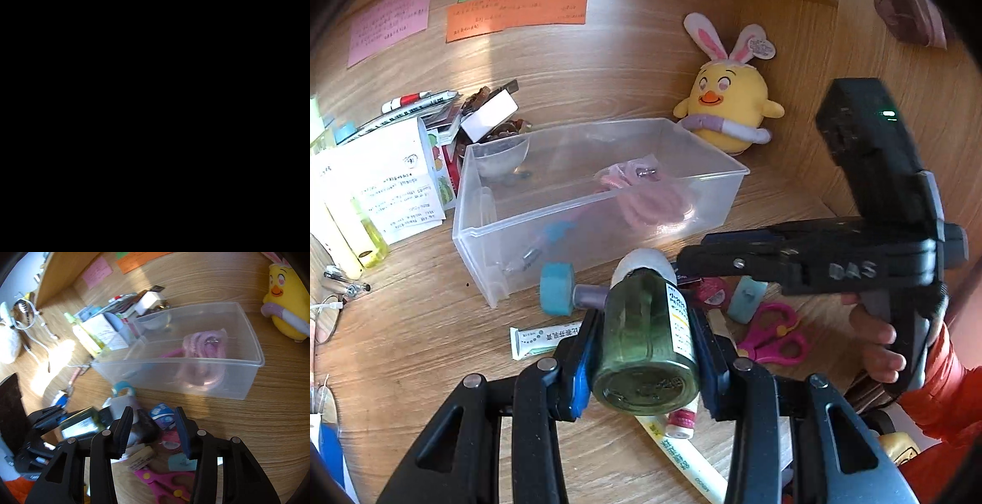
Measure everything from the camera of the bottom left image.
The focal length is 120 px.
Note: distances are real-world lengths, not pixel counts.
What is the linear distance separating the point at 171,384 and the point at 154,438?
0.256 feet

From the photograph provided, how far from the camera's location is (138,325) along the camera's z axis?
0.295 metres

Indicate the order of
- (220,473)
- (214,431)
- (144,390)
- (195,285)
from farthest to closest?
(195,285) → (144,390) → (214,431) → (220,473)

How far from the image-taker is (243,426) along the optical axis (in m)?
0.106

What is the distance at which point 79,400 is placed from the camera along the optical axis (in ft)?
1.007

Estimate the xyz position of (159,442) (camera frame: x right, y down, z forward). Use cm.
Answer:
(0.9, 8.0, 14.1)

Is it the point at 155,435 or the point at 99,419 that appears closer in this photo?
the point at 99,419

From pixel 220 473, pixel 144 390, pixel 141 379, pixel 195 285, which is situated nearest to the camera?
pixel 220 473

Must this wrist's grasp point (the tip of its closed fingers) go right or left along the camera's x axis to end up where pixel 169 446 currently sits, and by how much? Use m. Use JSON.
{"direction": "right", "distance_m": 0.019}

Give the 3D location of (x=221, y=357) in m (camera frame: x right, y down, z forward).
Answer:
(0.096, -0.033, 0.146)

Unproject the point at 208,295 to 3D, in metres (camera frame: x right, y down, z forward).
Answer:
(0.157, -0.240, 0.243)

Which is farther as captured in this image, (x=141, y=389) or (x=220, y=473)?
(x=141, y=389)

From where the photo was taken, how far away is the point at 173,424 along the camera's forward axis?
5.32 inches

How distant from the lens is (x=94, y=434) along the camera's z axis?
10.9 centimetres

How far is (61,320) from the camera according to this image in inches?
13.12

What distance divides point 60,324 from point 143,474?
0.544 m

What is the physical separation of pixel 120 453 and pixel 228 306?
25.7 centimetres

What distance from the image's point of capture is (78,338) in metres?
0.382

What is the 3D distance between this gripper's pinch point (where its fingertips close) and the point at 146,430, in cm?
2.6

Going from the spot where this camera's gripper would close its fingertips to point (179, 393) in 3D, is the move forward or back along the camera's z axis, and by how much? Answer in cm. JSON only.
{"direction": "forward", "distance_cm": 5.2}

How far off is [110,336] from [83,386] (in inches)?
7.28

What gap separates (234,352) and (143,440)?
202 millimetres

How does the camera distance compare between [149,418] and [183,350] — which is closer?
[149,418]

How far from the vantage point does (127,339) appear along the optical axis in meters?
0.276

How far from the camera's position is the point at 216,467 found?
44mm

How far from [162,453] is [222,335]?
20.7 centimetres

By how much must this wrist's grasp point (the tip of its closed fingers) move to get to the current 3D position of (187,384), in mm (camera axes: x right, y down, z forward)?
(44, -32, 21)
